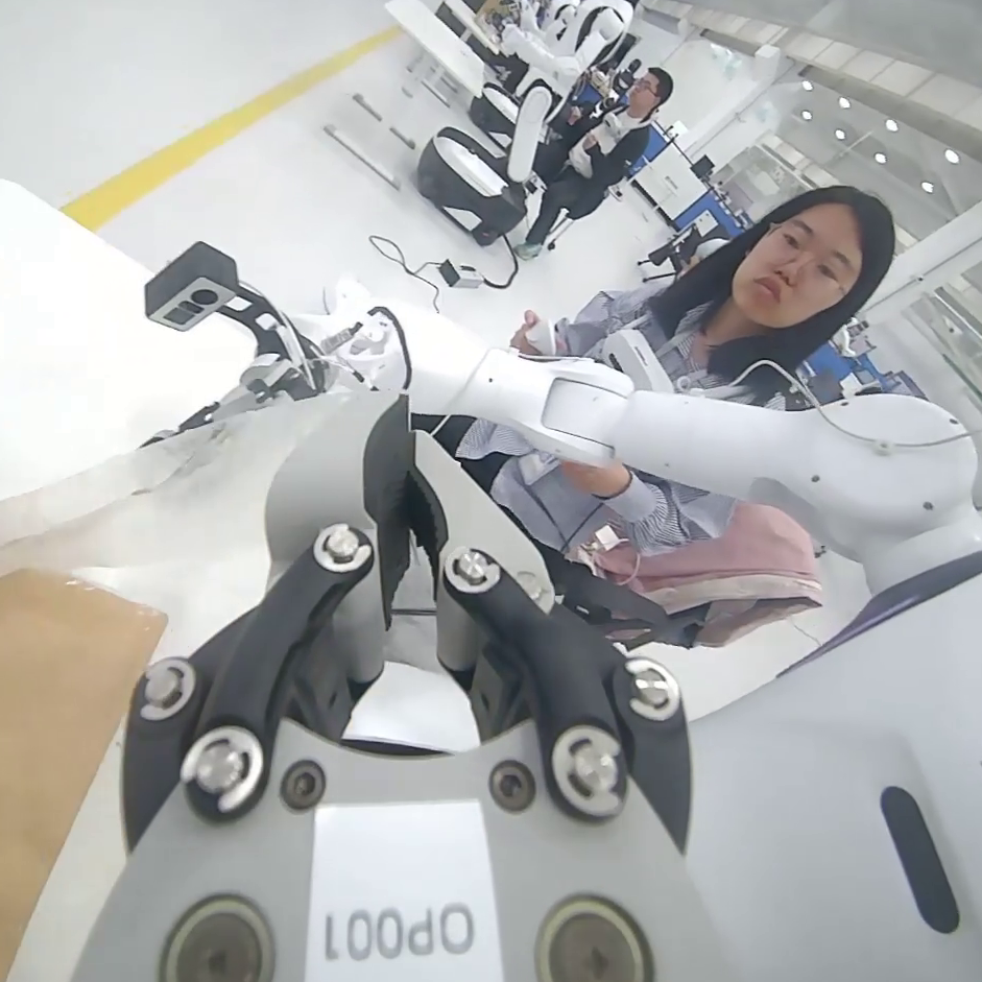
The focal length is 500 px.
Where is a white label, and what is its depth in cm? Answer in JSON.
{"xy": [401, 914], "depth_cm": 4.9}
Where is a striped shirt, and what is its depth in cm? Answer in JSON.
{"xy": [568, 516], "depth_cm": 97.0}
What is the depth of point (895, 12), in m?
4.55
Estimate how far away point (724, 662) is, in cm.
254.4
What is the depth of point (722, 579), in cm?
103.4
